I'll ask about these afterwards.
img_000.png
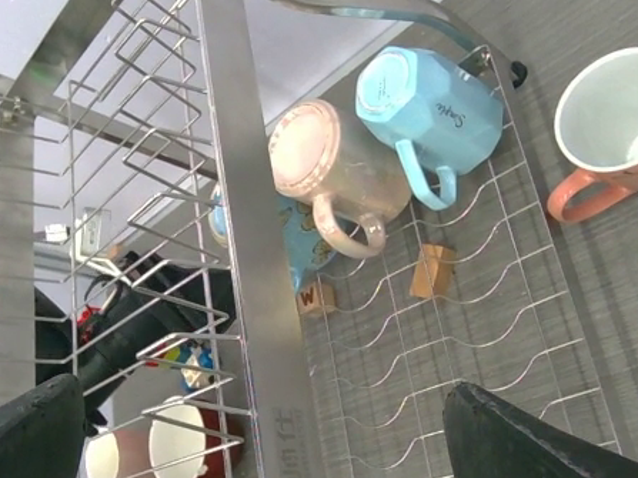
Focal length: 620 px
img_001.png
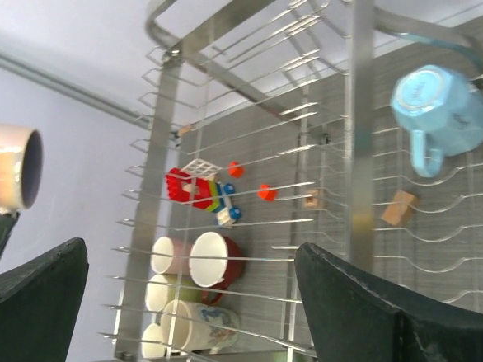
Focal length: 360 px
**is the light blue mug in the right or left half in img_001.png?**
right

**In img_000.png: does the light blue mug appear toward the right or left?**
right

